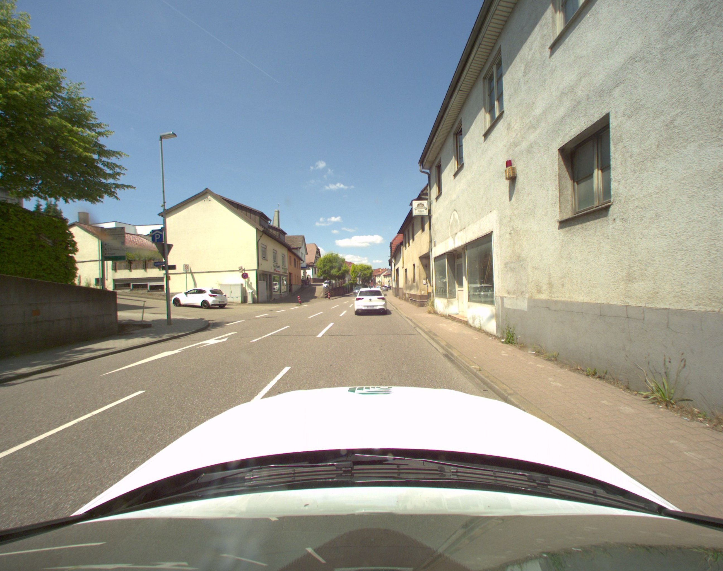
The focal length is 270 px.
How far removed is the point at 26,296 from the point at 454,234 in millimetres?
12423

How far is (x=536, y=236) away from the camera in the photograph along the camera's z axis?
5.05 meters

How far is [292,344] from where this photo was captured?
23.1 feet

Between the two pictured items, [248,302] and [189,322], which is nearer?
[189,322]

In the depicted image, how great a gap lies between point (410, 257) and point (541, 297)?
15022 millimetres

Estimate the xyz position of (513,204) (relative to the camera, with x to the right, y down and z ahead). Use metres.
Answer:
(3.16, -1.68, 5.83)

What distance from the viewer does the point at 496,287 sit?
6.68m

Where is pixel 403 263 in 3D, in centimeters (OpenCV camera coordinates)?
(321, -173, 2356)

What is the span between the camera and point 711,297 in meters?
2.50

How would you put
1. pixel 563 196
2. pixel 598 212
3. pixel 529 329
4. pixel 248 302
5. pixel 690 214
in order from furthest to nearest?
pixel 248 302 → pixel 529 329 → pixel 563 196 → pixel 598 212 → pixel 690 214

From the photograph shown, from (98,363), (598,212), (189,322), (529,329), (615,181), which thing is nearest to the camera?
(615,181)

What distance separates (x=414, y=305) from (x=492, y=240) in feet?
36.1

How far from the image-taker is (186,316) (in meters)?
15.4

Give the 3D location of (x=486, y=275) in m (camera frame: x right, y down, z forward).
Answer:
(3.25, -0.23, 7.31)

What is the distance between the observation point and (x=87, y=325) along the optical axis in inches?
334

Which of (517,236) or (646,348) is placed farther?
(517,236)

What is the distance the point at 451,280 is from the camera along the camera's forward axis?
428 inches

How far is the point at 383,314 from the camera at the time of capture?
14.2 m

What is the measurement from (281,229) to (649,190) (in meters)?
34.4

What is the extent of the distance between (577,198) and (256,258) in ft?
81.6

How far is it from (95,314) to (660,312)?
1327cm

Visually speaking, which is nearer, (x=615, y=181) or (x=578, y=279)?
(x=615, y=181)

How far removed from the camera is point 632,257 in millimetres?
3239
